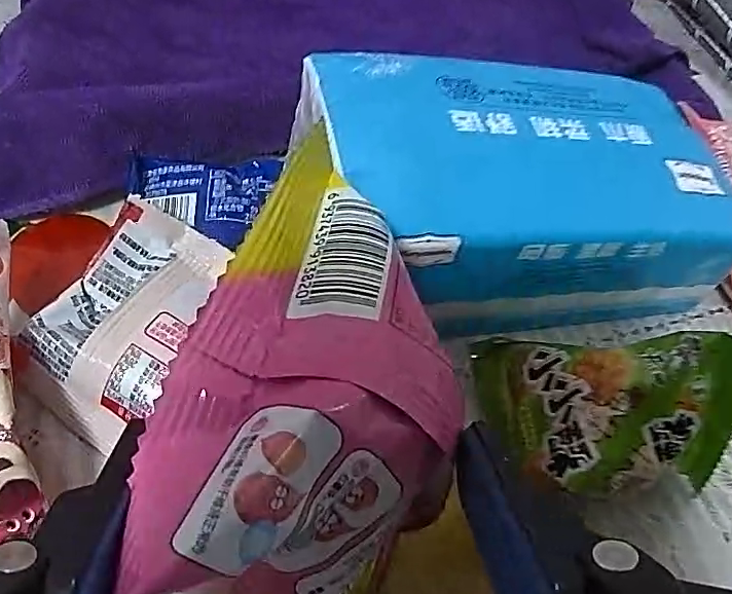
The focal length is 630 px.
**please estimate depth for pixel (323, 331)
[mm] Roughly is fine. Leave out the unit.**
106

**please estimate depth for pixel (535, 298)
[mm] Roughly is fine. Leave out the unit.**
197

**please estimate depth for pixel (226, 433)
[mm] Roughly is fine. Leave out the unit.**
91

